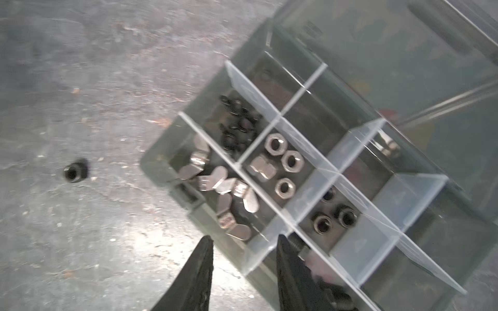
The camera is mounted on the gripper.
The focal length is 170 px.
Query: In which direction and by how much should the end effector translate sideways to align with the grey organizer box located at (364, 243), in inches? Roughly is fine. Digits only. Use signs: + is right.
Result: +5
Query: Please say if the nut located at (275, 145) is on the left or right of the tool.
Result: right
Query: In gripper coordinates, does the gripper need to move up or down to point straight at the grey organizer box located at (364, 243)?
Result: down
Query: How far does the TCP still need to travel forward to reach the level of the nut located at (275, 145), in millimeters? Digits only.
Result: 133
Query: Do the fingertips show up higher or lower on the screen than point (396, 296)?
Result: higher
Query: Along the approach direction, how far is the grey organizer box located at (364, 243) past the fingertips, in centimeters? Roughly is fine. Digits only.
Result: 6
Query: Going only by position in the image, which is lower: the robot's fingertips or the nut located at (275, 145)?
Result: the robot's fingertips
